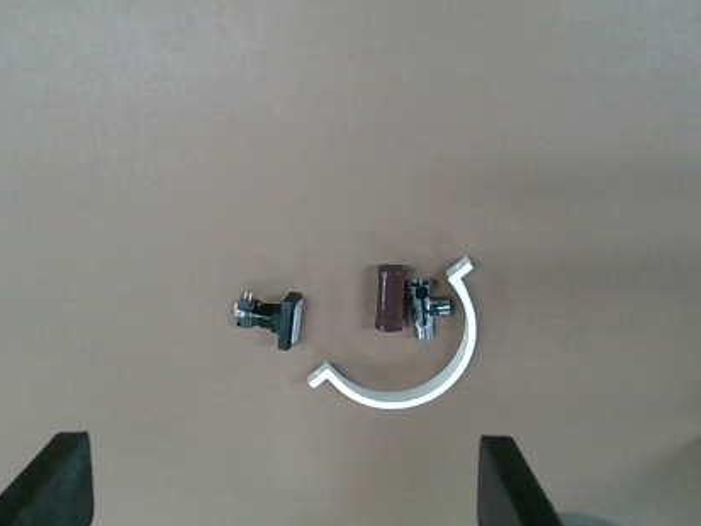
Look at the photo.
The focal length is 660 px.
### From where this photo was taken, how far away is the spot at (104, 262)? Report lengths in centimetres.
That's 64.7 centimetres.

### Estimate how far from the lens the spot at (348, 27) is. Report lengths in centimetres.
59.2 centimetres from the camera.

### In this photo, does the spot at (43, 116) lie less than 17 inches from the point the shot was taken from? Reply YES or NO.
NO

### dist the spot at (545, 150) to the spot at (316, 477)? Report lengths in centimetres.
About 40.8 centimetres apart.

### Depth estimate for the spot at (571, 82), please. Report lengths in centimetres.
Its depth is about 60.6 centimetres.

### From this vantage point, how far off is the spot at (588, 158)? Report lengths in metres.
Its depth is about 0.624 metres.

